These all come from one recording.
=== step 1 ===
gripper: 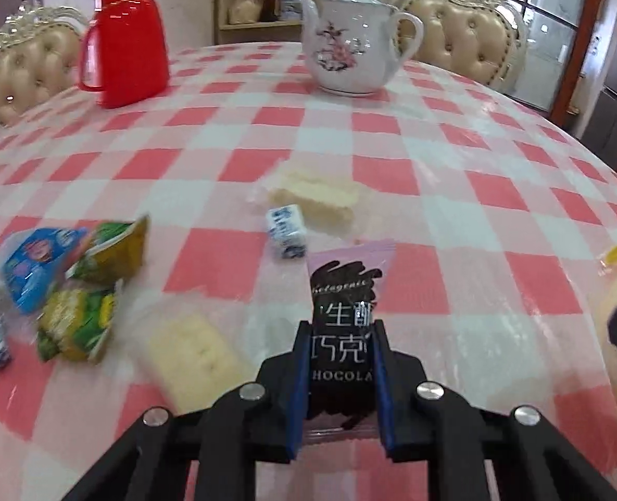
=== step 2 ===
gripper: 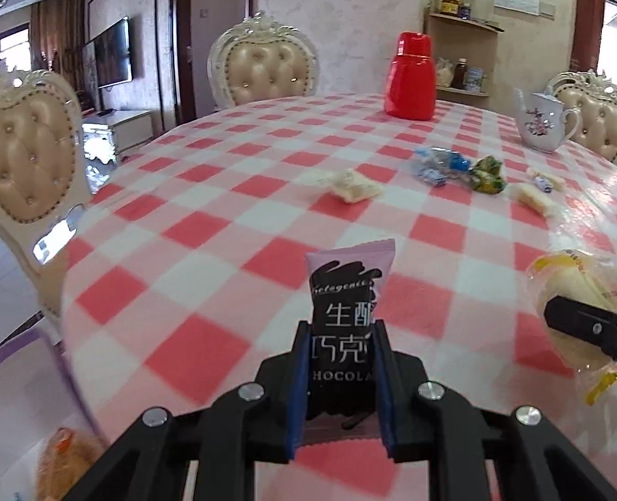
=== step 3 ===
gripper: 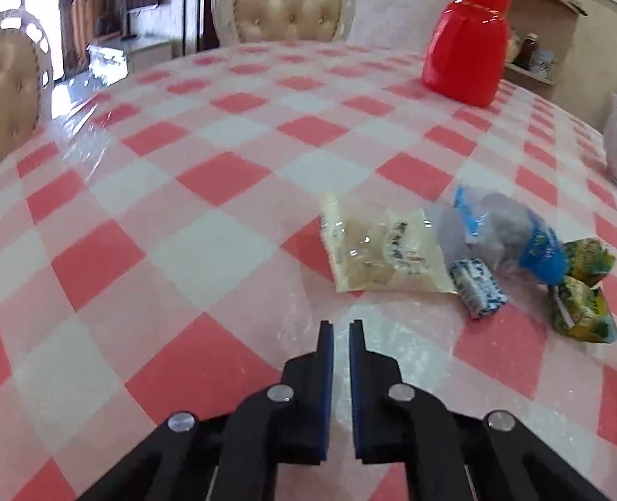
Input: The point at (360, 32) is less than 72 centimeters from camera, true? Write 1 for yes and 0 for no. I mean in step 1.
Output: 1
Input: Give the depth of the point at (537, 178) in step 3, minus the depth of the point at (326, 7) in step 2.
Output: -100.3 centimeters
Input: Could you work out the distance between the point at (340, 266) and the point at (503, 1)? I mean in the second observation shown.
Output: 181.3 centimeters
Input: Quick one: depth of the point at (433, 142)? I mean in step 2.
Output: 58.8 centimeters
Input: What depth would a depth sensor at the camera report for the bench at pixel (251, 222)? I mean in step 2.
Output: 32.9 centimeters
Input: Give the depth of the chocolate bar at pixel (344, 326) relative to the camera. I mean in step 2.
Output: 11.5 centimeters
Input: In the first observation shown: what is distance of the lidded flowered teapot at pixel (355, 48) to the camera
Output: 34.6 centimeters
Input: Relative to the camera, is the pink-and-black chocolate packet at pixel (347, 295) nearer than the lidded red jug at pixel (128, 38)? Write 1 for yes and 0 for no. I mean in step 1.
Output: 1
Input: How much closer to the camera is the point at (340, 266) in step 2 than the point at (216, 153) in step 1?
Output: 15.3 centimeters
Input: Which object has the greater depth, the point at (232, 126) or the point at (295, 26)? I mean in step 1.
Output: the point at (295, 26)
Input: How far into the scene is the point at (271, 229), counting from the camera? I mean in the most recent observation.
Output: 19.9 centimeters
